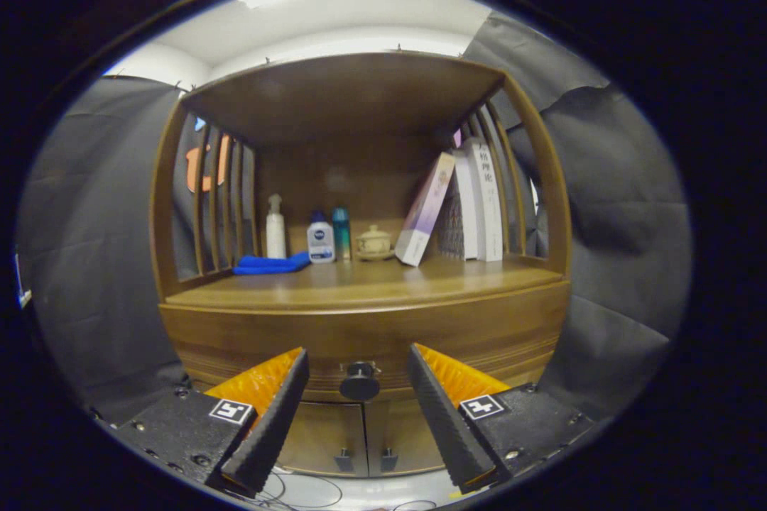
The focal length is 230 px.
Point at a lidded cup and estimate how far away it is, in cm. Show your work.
Position in the image: (373, 242)
Endpoints: (356, 242), (391, 242)
Apparent size = 391 - 356 = 35 px
Real size: about 7.4 cm
Depth = focal length * real size / apparent size = 230 * 7.4 / 35 = 48.6 cm
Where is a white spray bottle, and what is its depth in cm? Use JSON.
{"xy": [275, 228], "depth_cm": 51.7}
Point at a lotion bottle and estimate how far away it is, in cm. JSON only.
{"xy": [320, 242], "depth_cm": 50.9}
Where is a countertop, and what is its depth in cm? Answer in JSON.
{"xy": [364, 287], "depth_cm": 27.2}
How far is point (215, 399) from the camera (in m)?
0.063
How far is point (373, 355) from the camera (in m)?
0.211
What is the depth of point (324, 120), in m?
0.422
